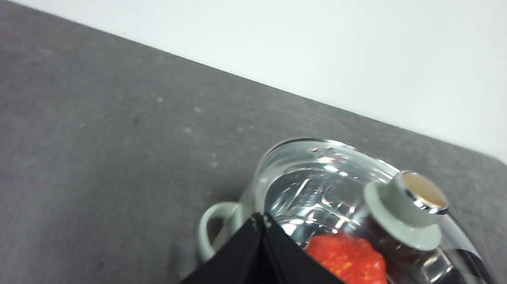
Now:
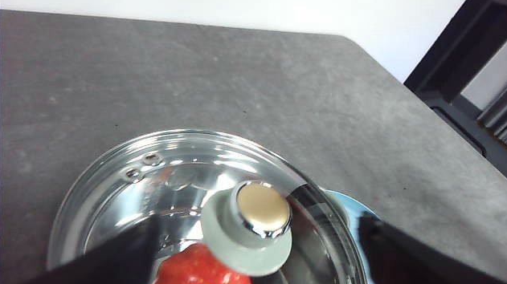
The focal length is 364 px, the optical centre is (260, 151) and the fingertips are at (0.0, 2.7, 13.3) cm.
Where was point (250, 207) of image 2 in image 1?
[413, 186]
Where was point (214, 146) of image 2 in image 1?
[371, 172]
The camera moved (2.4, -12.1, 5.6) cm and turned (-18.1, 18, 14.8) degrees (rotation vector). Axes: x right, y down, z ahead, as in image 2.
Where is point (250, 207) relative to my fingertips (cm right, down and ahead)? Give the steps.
Same point in image 1: (413, 186)
Lens distortion: small
With the camera's turn undone = (413, 186) rotated by (18.1, -18, -14.8) degrees = (283, 47)
Parallax in y = 47 - 207 = -160 px
Pixels from centre = 47 - 151 = -104 px
Depth = (focal length · move down - pixels from centre · move ahead) / parallax = (364 · (-12.1) - (-104) · 5.6) / (-160) = (-4404.4 - (-582.4)) / (-160) = -3822 / (-160) = 23.9 cm
Right of the camera = (x - centre x) · depth / focal length = (250 - 260) · 23.9 / 364 = -0.7 cm
Down from the camera = (y - centre y) · depth / focal length = (207 - 151) · 23.9 / 364 = 3.7 cm
From the fingertips = (right, down, depth) - fingertips = (-0.7, 3.7, 23.9) - (0.0, 2.7, 13.3) = (-0.7, 1.0, 10.6) cm
Between the fingers? no
